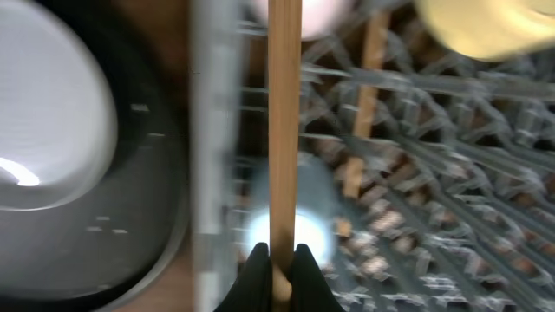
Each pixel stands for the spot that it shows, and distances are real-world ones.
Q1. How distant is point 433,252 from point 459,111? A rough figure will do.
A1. 14 cm

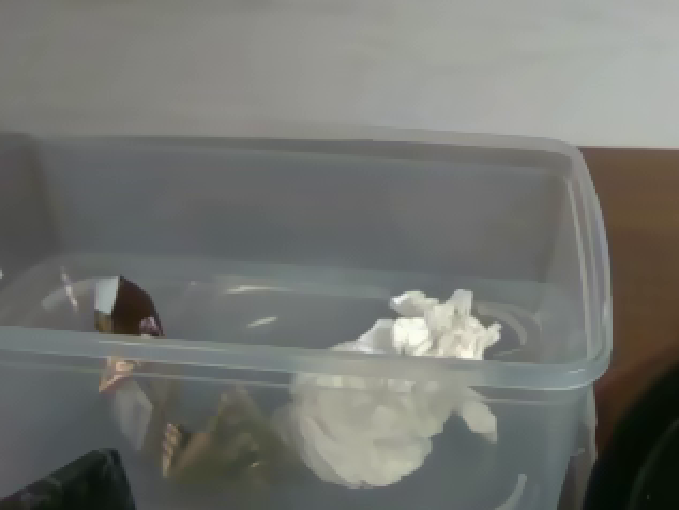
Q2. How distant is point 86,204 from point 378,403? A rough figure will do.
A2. 25 cm

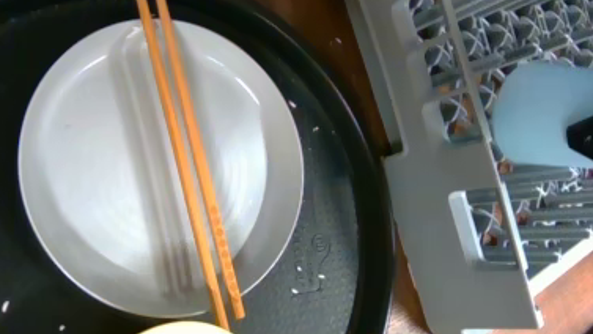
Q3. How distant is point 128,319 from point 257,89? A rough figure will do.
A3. 18 cm

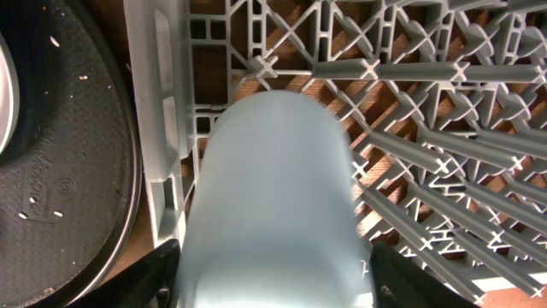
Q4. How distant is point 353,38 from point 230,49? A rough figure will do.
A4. 9 cm

